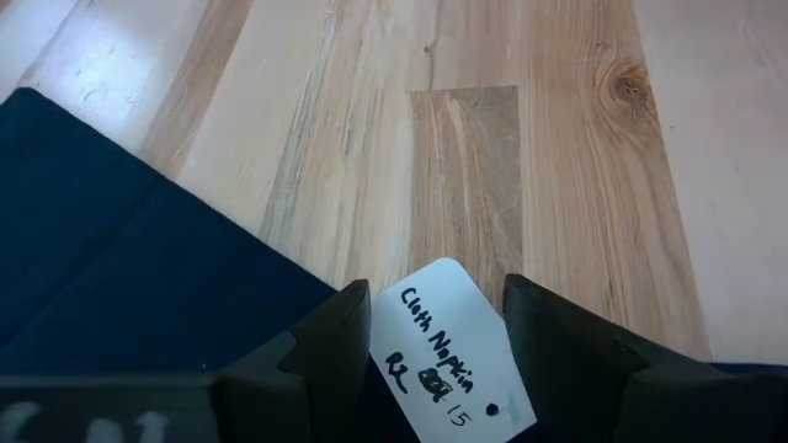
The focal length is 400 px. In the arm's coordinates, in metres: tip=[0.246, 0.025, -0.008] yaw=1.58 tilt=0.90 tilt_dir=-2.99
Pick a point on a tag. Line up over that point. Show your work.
Tag: at (446, 350)
Going straight down, the gripper lands at: (436, 298)
Gap right in the image ≈ 0.003 m
Gap up in the image ≈ -0.015 m
Image right, in the arm's axes = (cos(yaw), sin(yaw)) = (cos(1.58), sin(1.58)) = (-0.009, 1.000)
Image up, in the arm's axes = (-sin(yaw), cos(yaw)) = (-1.000, -0.009)
Move = gap right × image right + gap up × image up = 0.003 × (-0.009, 1.000) + (-0.015) × (-1.000, -0.009) = (0.015, 0.003) m
Target = tip + move = (0.246, 0.025) + (0.015, 0.003) = (0.261, 0.028) m
Distance to move = √(0.015² + 0.003²) = 0.015 m
Lined up before the move (within 0.02 m)? 0.015 < 0.02, so yes
